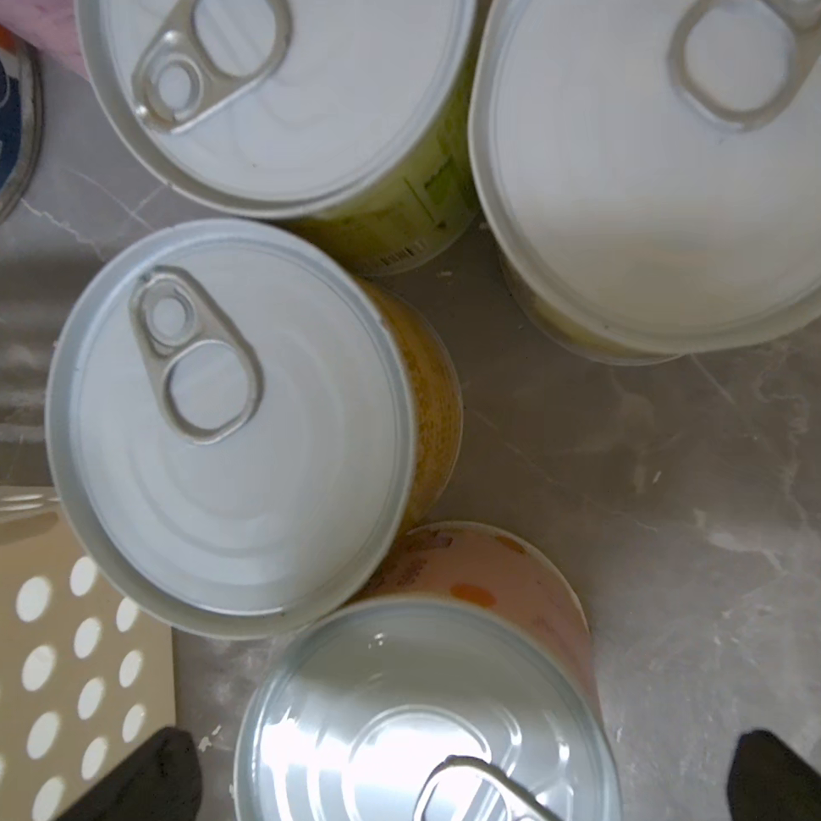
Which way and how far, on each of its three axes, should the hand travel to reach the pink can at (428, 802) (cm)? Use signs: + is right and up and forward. (-0.5, -2.1, +0.7)
